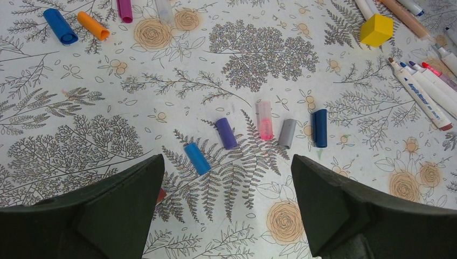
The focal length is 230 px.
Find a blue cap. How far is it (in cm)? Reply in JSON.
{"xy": [199, 161], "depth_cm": 21.6}
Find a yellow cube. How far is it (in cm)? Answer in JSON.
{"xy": [376, 29], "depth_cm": 27.5}
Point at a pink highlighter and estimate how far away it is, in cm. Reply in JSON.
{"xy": [264, 107], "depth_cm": 24.4}
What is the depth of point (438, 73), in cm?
29.7
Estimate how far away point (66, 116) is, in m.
0.212
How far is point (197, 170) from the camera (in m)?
0.217
